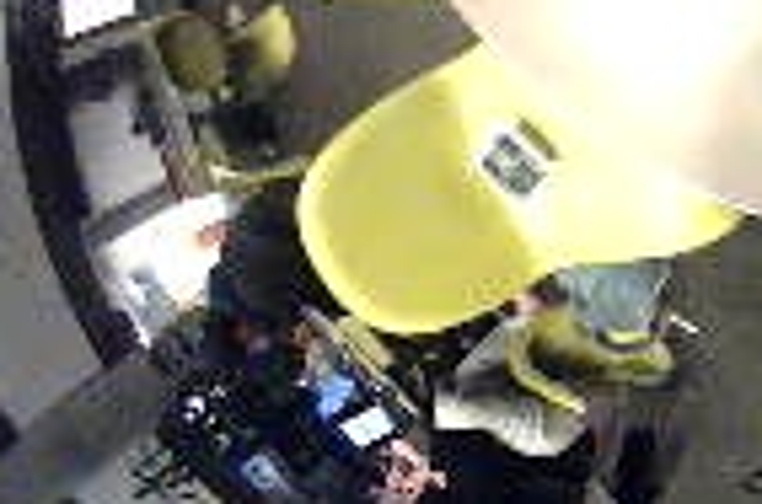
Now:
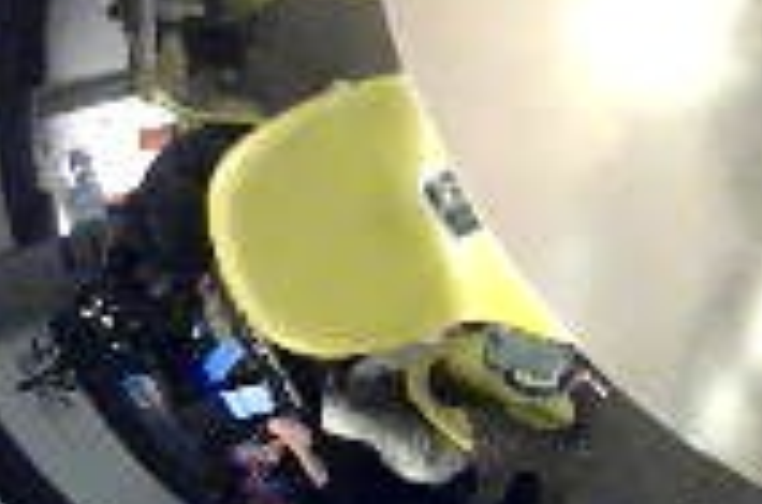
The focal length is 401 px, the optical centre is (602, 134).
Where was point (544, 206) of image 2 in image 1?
[581, 53]
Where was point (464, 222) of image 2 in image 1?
[526, 181]
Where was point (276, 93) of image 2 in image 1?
[318, 151]
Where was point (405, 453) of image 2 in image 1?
[521, 428]
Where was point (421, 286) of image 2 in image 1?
[501, 251]
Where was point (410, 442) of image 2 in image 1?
[524, 417]
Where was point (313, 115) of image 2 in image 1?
[374, 120]
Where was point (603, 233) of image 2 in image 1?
[623, 52]
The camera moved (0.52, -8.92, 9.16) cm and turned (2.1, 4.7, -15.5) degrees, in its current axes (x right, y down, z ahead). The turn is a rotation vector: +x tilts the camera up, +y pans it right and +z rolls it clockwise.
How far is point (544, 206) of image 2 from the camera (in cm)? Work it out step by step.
Same point in image 1: (581, 53)
Lens distortion: small
Corrected for the turn = (581, 53) rotated by (-2.1, -4.7, 15.5) degrees = (569, 61)
Shift in y = 61 − 206 = -145 px
Pixels from centre = 61 − 134 = -73 px
Depth = (focal length × move down − pixels from centre × move ahead) ÷ shift = (401 × (-8.92) − (-73) × 9.16) ÷ (-145) = (-3576.92 − (-668.68)) ÷ (-145) = -2908.24 ÷ (-145) = 20.1 cm
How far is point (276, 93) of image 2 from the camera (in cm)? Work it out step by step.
Same point in image 1: (318, 151)
Lens distortion: too large to triangulate
Depth by eye ≈ 223.5 cm
